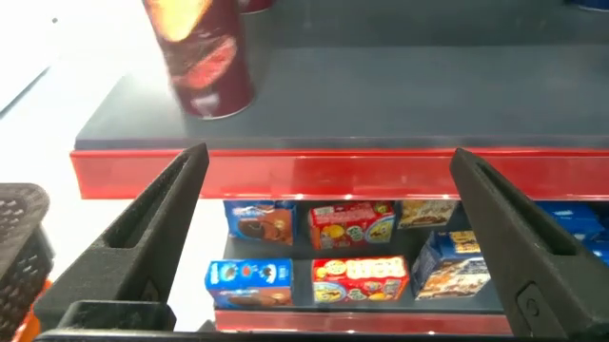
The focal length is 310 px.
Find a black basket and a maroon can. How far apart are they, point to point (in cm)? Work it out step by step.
Black basket: at (19, 247), depth ≈ 25.5 cm
Maroon can: at (202, 57), depth ≈ 21.7 cm
Gap across the image ≈ 21.9 cm
Depth gap = 25.5 - 21.7 = 3.8 cm
Distance = √(gap across the image² + depth gap²) = √(21.9² + 3.8²) = 22.2 cm
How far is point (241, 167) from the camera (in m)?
0.242
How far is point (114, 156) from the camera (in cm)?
24.1
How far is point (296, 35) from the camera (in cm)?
34.6
